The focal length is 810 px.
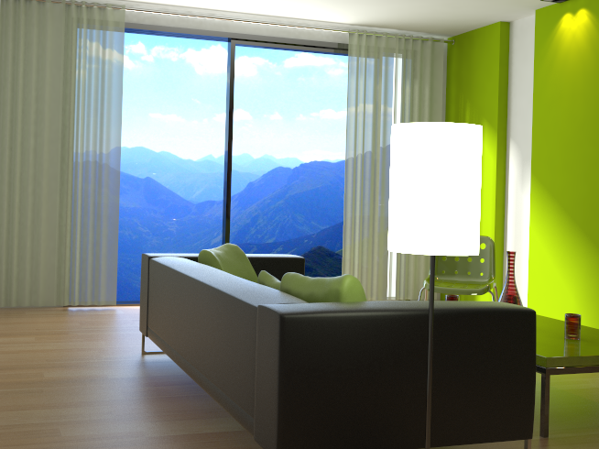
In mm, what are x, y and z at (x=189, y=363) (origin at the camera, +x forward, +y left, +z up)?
(3855, 523, -655)

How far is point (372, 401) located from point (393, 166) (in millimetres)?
825

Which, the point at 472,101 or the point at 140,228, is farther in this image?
the point at 140,228

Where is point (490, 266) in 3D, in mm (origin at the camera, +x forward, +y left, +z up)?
(5944, -1379, -299)

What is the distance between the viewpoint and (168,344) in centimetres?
428

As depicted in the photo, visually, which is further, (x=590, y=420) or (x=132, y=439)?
(x=590, y=420)

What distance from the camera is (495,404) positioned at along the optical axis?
2975 mm

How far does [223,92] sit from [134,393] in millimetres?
10041

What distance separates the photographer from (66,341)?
537 cm

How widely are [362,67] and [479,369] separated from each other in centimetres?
516

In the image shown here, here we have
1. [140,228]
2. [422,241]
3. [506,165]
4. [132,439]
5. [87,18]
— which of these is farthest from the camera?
[140,228]

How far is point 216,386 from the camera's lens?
3396 millimetres

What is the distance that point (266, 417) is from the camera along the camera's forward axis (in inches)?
110

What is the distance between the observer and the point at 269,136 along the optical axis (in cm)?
1374

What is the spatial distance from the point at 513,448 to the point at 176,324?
1.71 metres

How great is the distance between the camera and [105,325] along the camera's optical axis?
6039 millimetres

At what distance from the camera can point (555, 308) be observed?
662cm

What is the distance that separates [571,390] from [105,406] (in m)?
2.47

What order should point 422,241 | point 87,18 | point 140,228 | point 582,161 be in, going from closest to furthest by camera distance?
point 422,241 < point 582,161 < point 87,18 < point 140,228

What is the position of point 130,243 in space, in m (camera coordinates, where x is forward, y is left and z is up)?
(13.26, 2.77, -0.31)

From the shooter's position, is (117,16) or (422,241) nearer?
(422,241)

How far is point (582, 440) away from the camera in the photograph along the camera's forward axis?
3.57 meters

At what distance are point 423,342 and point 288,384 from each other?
1.68ft
